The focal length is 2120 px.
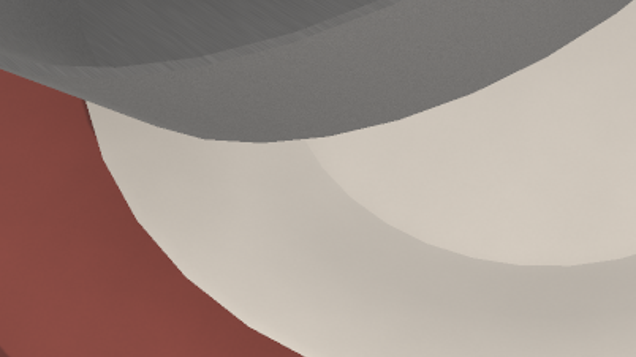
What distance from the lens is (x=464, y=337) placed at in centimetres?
48.6

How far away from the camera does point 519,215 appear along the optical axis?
0.517m

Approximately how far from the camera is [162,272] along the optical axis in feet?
1.707

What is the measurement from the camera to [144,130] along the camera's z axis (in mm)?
522

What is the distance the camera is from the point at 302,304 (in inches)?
19.31

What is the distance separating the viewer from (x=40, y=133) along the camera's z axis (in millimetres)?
548

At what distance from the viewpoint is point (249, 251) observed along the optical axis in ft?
1.646

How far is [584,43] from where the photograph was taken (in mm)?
546

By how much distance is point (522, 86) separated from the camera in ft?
1.770
